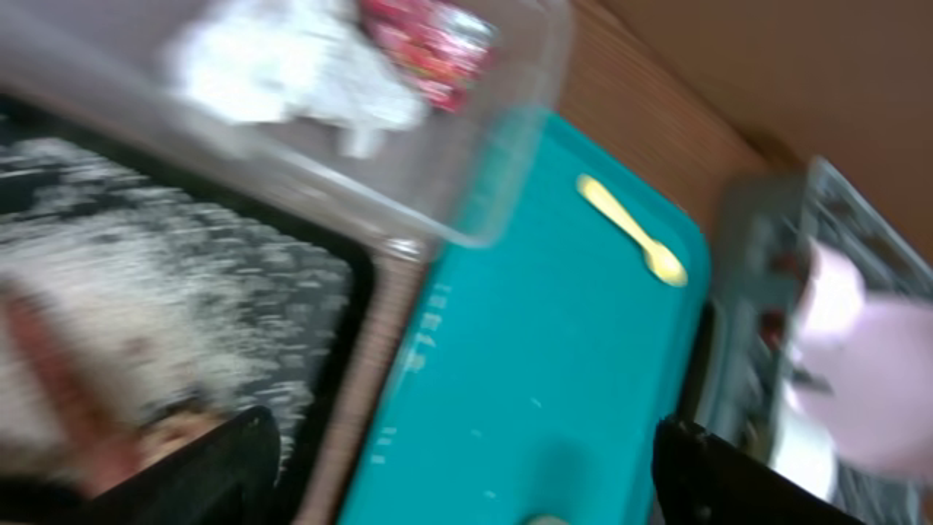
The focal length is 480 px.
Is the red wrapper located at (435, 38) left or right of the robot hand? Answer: left
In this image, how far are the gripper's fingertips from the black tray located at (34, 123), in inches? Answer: 11.8 in
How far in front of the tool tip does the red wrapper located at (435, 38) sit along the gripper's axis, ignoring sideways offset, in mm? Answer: 309 mm
